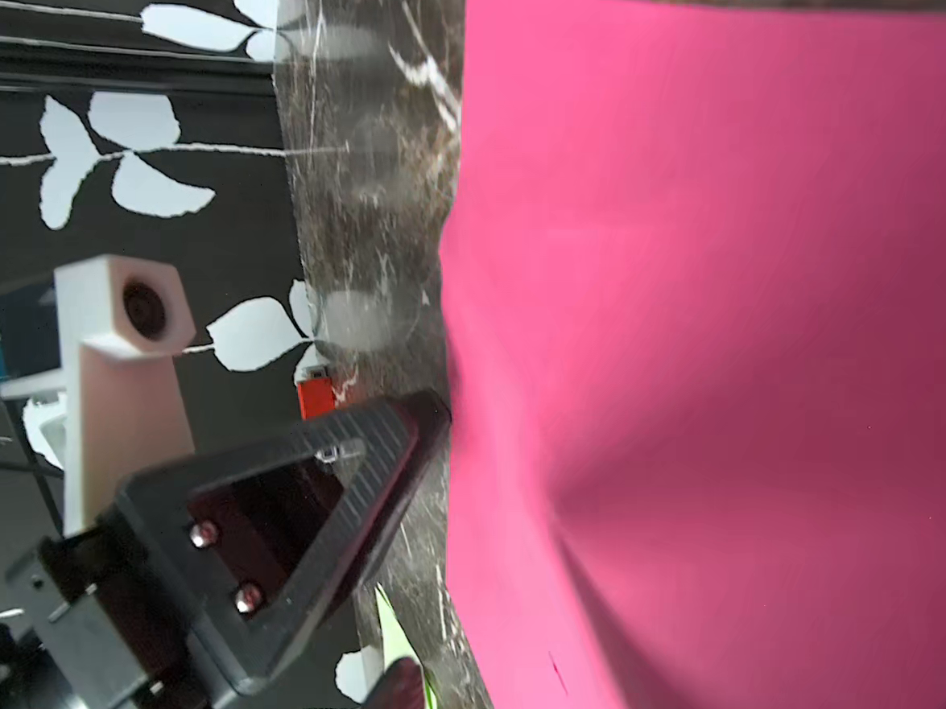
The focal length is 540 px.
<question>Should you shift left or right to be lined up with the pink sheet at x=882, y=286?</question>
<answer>right</answer>
